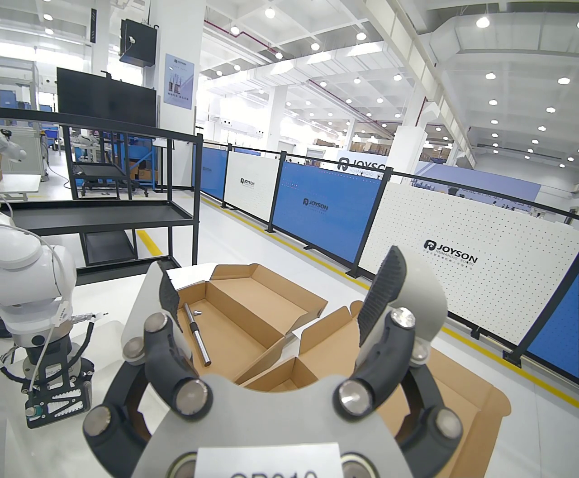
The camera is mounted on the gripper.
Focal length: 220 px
Measured from the camera, point (370,18) is 2.23 m away.
When the rod at (196,332) and point (103,344) are compared by distance to the camera, the closer is point (103,344).
Given point (388,17) and point (351,27), the farther one from the lens is point (351,27).
Point (212,97) appears at a camera distance of 5.53 m.
The segment joining point (370,18) and the rod at (196,332) has a length of 3.41 m.
As the crow flies, point (388,17) to point (103,344) is 3.72 m.
The distance from the camera to point (362,111) comes out to 5.52 m.
